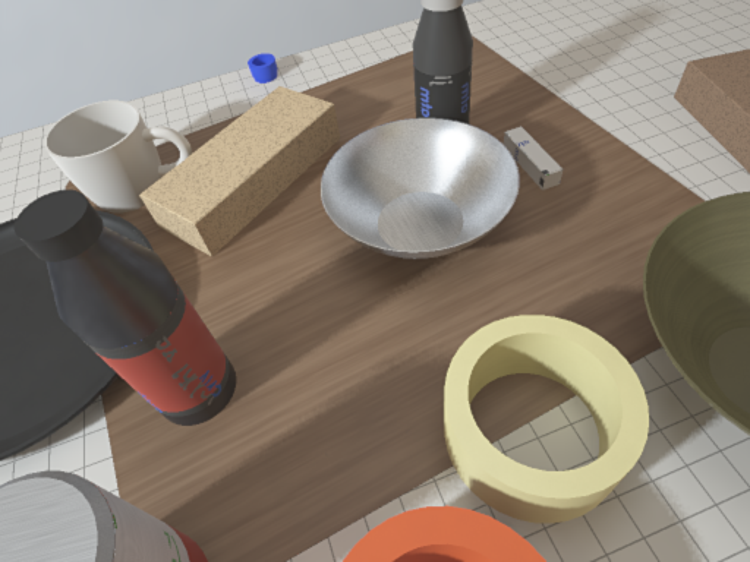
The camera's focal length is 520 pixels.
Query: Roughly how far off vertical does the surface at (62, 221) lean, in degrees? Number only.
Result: 89
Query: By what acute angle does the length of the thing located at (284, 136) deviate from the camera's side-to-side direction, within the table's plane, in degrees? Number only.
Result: 55
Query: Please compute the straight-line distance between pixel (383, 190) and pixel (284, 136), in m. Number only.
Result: 0.10
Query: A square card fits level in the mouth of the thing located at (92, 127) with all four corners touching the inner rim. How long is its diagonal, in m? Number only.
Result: 0.07
